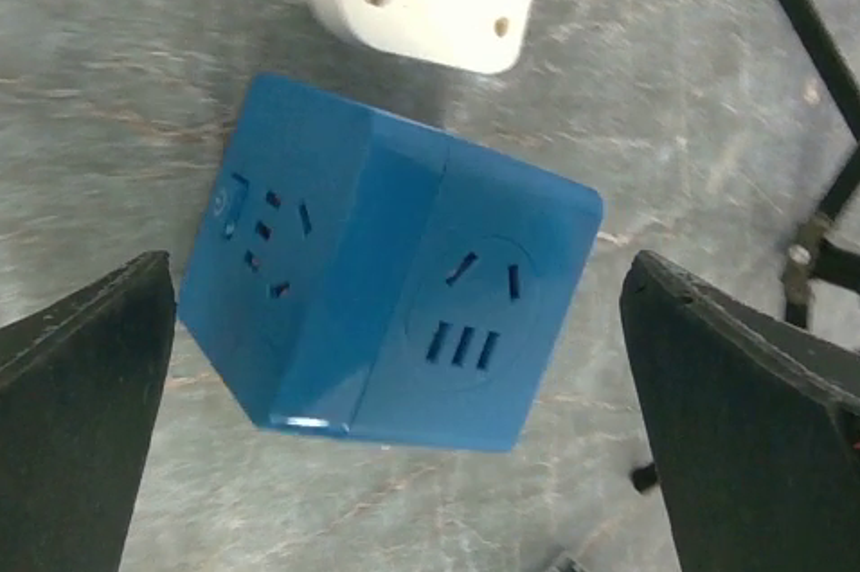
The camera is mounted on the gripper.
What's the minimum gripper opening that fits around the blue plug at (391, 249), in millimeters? About 78 mm.
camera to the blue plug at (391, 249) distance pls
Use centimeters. About 13.2 cm.
